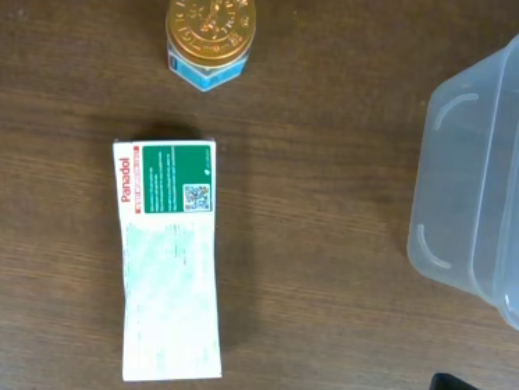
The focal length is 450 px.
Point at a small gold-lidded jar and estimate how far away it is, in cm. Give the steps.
Location: (210, 21)
Endpoints: (169, 40), (253, 40)
Size in pixels = 253 − 169 = 84 px
True size ≈ 3.8 cm
Distance = focal length × true size / size in pixels = 450 × 3.8 / 84 = 20.4 cm
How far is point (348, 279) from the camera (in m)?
0.26
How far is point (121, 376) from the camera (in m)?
0.26
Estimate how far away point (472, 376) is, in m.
0.27
